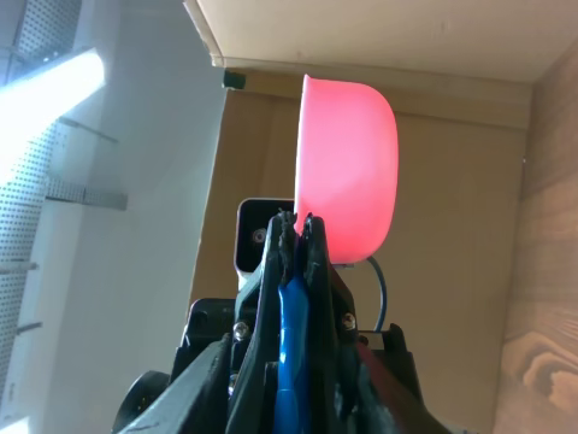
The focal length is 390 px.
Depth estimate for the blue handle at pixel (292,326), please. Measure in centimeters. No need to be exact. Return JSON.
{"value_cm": 9}
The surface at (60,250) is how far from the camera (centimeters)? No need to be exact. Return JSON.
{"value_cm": 208}
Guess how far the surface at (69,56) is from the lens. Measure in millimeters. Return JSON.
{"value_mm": 1761}
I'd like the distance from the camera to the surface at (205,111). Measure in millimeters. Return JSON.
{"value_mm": 2143}
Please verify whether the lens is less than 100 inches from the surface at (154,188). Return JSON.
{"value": true}
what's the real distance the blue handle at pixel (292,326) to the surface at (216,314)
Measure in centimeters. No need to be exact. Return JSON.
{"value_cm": 9}
